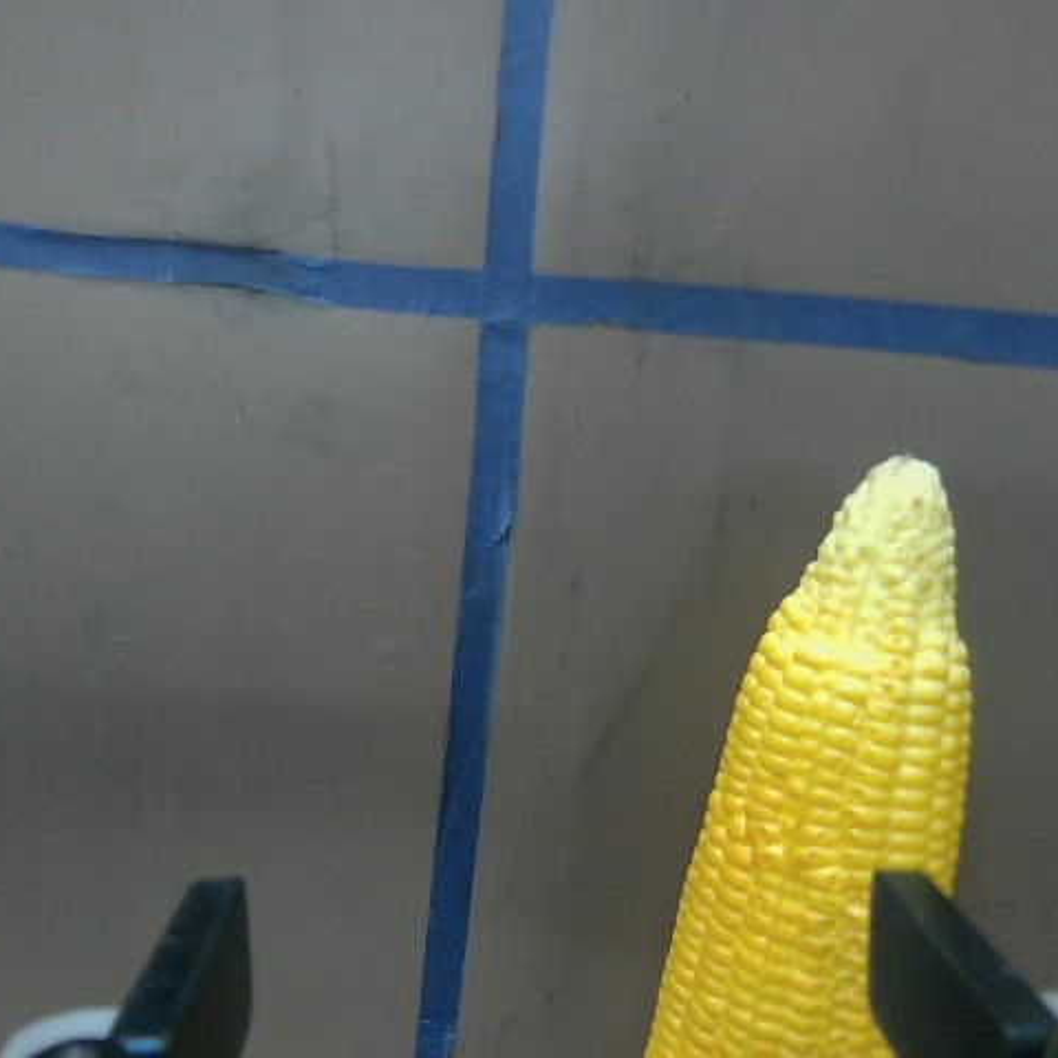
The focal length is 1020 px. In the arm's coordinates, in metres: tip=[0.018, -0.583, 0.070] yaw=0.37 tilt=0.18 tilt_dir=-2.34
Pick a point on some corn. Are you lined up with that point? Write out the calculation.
Corn: pixel (840, 783)
Going straight down, the gripper lands at: (578, 732)
Error right in the image: about 0.049 m
Error up in the image: about 0.009 m, ignoring height (the point only appears below the landing spot because of the viewpoint)
Image right, in the arm's axes = (cos(yaw), sin(yaw)) = (cos(0.37), sin(0.37)) = (0.932, 0.362)
Image up, in the arm's axes = (-sin(yaw), cos(yaw)) = (-0.362, 0.932)
Move = error right * image right + error up * image up = 0.049 * (0.932, 0.362) + 0.009 * (-0.362, 0.932) = (0.042, 0.026) m
Goal = tip + move = (0.018, -0.583) + (0.042, 0.026) = (0.060, -0.557) m
Distance to move = sqrt(0.042^2 + 0.026^2) = 0.049 m
Lined up (within 0.02 m)? 0.049 >= 0.02, so no
